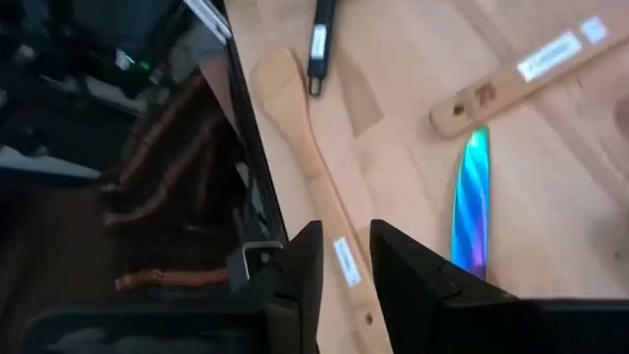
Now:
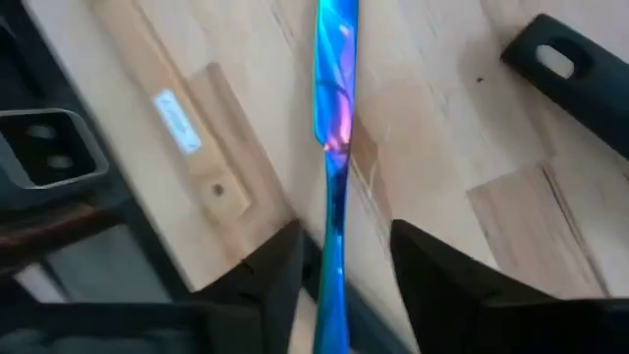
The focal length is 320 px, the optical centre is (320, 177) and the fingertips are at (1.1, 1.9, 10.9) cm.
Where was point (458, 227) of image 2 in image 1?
out of view
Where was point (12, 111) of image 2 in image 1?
[254, 244]
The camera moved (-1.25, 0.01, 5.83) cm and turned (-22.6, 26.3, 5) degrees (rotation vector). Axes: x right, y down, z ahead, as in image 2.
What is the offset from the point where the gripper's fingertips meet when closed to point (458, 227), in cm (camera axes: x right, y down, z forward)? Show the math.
Same point in image 1: out of view, so can't triangulate
Depth by eye ≈ 16.1 cm
Right of the camera = (x - centre x) × depth / focal length = (458 - 320) × 16.1 / 320 = 6.9 cm
Down from the camera = (y - centre y) × depth / focal length = (227 - 177) × 16.1 / 320 = 2.5 cm
Offset = (right, down, depth) - fingertips = (6.9, 2.5, 16.1) - (1.1, 1.9, 10.9) = (5.8, 0.6, 5.2) cm
If I closed now, would that point be between the fingertips? no
